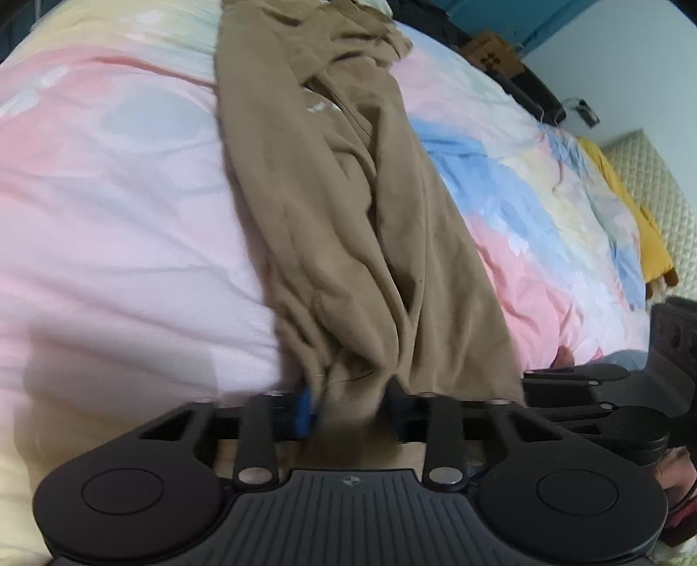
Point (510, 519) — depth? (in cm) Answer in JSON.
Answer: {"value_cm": 4.3}
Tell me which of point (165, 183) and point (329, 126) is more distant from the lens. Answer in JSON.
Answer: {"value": "point (329, 126)"}
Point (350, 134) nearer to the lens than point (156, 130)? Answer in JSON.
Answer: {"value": false}
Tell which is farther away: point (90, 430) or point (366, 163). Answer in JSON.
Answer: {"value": "point (366, 163)"}
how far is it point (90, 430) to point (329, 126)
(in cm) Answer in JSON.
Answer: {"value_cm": 24.3}
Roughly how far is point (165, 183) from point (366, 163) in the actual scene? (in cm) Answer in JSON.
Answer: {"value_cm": 13.7}
